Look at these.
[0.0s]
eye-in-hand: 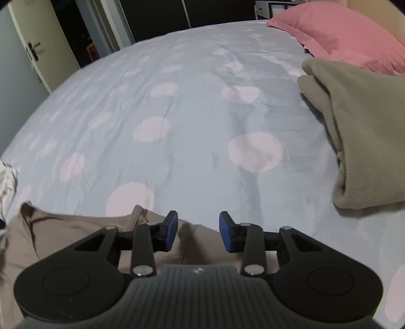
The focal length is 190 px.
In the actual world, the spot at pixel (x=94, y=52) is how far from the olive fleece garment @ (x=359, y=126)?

Roughly 3981 mm in a straight line.

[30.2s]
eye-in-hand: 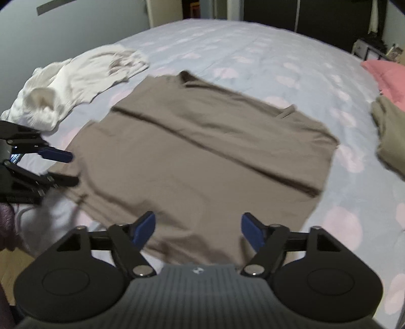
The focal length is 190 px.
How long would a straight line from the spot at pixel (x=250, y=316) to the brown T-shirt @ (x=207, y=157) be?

Best guess: 239 mm.

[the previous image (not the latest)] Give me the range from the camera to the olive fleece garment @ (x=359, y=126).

Depth: 147 mm.

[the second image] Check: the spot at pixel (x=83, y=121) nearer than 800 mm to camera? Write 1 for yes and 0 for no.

1

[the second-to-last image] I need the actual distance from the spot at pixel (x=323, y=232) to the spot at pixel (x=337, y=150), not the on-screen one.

Straight line: 102 mm.

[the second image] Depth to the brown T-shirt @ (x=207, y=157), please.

The depth is 268 mm.

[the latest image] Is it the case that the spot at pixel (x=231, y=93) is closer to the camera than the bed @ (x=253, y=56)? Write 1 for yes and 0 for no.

1

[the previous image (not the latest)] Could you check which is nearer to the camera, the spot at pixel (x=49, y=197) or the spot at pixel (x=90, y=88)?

The nearer one is the spot at pixel (x=49, y=197).

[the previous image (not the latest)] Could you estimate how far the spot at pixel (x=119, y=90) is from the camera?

It's about 479 mm away.

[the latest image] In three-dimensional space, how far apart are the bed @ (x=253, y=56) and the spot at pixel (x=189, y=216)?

Best guess: 606 mm.

